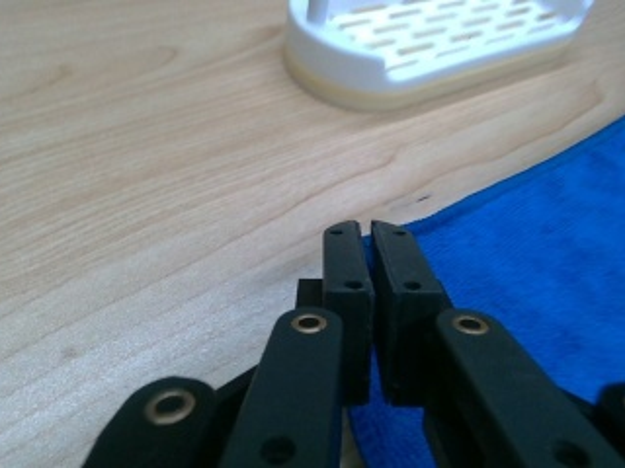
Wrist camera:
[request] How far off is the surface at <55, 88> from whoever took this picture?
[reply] Somewhere near 161 mm.
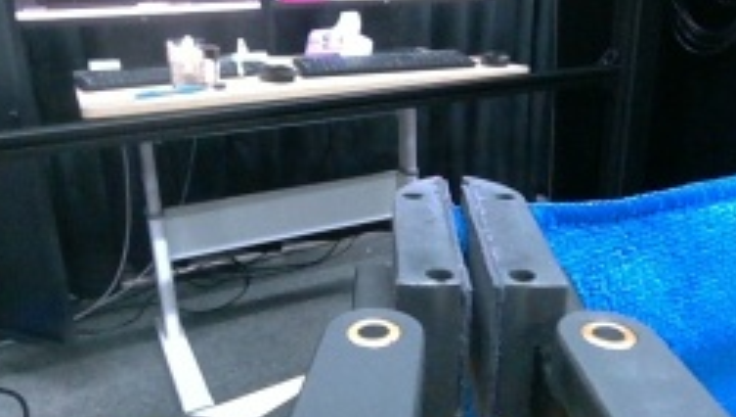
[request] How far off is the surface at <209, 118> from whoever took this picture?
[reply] Somewhere near 1072 mm.
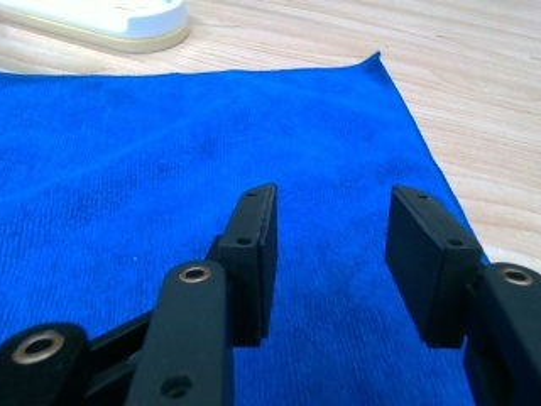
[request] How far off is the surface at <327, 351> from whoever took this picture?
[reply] Somewhere near 142 mm.
